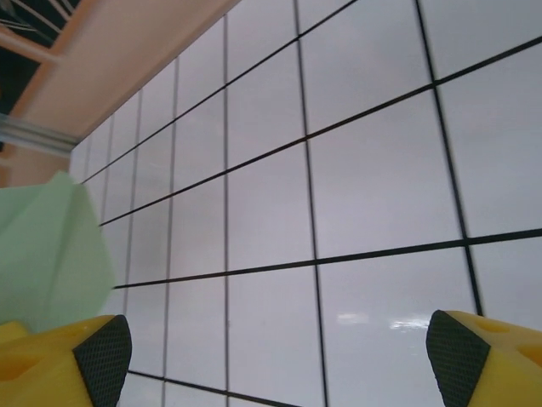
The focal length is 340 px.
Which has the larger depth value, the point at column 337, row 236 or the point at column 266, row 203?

the point at column 266, row 203

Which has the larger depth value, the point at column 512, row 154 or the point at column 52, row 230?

the point at column 52, row 230

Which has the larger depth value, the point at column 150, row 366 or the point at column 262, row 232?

the point at column 150, row 366

